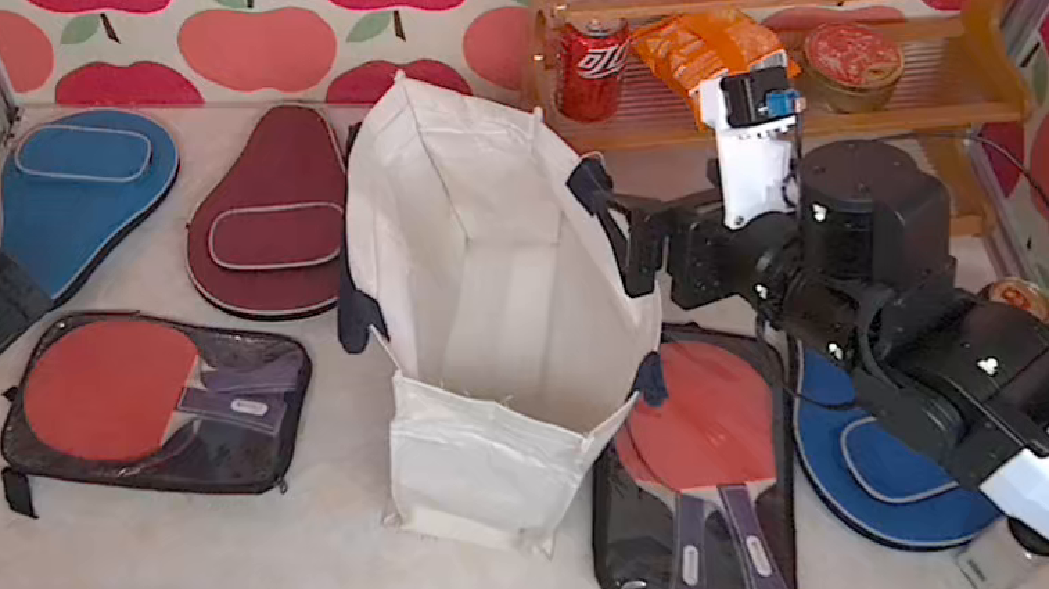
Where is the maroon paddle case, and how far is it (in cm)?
(272, 215), 106.7 cm
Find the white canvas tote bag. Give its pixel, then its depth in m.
(471, 276), 1.063 m
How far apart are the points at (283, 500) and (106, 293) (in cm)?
30.5
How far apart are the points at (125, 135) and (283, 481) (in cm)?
46.1
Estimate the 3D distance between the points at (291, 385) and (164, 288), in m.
0.195
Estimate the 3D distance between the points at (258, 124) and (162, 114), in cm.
12.8
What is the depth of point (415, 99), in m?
0.907
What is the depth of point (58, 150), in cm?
114.3
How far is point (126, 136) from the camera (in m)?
1.157
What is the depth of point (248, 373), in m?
0.978
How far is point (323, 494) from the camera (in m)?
0.929
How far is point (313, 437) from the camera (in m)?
0.976
